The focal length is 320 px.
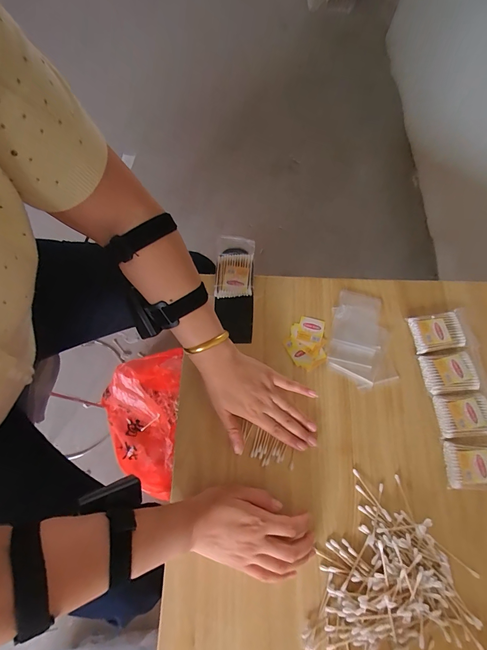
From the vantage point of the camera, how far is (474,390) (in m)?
0.460

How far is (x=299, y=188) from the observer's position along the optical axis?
47.49 inches

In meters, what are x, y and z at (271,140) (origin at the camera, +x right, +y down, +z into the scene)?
(0.104, -0.685, 1.187)

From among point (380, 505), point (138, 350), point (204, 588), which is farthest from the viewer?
point (138, 350)

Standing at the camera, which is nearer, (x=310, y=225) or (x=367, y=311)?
(x=367, y=311)

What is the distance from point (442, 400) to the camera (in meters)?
0.456

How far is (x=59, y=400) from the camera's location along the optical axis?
0.951m

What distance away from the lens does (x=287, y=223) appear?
4.030 feet

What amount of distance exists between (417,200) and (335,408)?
3.243ft

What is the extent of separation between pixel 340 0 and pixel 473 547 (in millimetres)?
2168

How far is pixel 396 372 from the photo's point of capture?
1.568 ft

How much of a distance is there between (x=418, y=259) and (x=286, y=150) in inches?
24.75

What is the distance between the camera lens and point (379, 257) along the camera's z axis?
1144 millimetres

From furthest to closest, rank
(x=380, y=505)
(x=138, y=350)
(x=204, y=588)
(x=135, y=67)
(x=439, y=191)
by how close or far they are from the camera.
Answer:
(x=439, y=191)
(x=135, y=67)
(x=138, y=350)
(x=380, y=505)
(x=204, y=588)

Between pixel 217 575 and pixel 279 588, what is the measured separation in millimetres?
75

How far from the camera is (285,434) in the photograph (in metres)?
0.435

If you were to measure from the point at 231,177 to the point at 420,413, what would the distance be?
1103mm

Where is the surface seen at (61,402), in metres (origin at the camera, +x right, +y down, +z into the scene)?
(-0.542, 0.232, 0.949)

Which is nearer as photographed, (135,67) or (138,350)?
(138,350)

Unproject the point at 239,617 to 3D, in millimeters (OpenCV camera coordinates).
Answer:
(-5, 341, 373)

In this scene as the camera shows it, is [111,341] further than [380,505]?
Yes

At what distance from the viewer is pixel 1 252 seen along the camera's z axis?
0.229 metres

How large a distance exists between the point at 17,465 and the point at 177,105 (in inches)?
49.70
